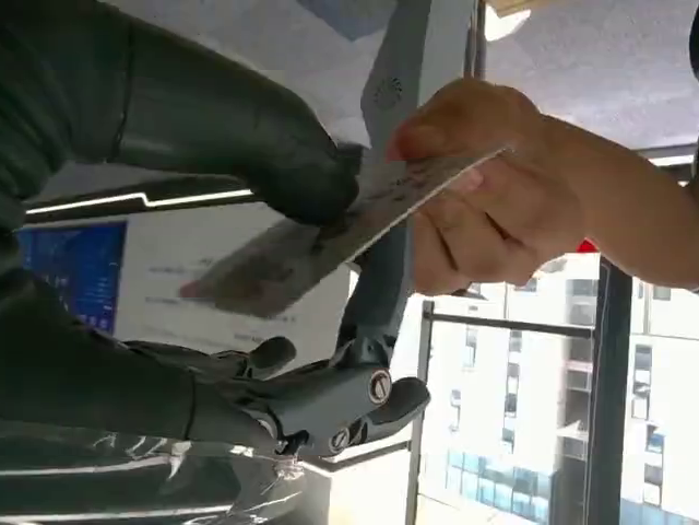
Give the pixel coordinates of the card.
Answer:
[341,224]

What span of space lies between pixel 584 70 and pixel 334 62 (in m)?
1.120

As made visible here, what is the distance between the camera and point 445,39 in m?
1.287

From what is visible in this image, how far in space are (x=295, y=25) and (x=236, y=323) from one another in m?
2.409

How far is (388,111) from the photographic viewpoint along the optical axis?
127.0 cm

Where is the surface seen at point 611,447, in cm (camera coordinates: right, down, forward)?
(159.2, 112.9, 285.5)

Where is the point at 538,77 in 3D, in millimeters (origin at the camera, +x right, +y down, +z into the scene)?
(879, -860, 2192)

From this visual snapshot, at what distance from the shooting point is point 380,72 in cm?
130.2

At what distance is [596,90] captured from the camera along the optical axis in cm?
225.0

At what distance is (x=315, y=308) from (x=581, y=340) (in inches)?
70.72

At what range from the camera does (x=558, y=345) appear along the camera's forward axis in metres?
3.224

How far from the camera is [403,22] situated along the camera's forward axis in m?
1.268

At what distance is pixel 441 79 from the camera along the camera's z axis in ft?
4.246

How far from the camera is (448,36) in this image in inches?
51.06
